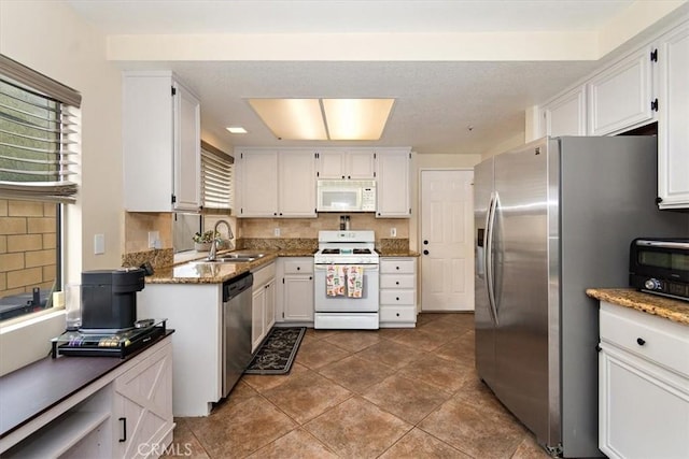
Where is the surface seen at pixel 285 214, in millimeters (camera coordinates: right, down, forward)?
(-767, -197, 4039)

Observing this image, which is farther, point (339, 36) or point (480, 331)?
point (480, 331)

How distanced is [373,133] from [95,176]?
2.57 metres

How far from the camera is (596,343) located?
64.8 inches

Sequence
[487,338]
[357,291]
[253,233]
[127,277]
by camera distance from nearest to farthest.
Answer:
[127,277] → [487,338] → [357,291] → [253,233]

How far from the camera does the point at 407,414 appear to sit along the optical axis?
203 cm

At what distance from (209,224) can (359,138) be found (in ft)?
6.77

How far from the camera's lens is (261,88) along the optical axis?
2281 millimetres

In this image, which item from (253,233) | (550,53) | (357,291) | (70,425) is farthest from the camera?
(253,233)

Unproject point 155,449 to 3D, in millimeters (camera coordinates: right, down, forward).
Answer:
(-972, 1135, 1589)

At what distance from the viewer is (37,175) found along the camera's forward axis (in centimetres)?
154

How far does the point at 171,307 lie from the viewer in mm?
2012

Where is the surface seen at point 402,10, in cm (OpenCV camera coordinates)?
(32, -121, 171)

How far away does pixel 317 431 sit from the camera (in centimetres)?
186

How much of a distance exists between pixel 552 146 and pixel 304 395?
7.37 ft

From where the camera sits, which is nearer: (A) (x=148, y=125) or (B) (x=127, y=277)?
(B) (x=127, y=277)

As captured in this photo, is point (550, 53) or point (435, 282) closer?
point (550, 53)

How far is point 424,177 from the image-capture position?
14.3 feet

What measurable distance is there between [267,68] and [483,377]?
268 centimetres

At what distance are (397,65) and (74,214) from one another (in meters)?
2.09

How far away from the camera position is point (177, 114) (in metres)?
2.16

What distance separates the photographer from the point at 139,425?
1479 millimetres

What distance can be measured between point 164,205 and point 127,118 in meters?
0.64
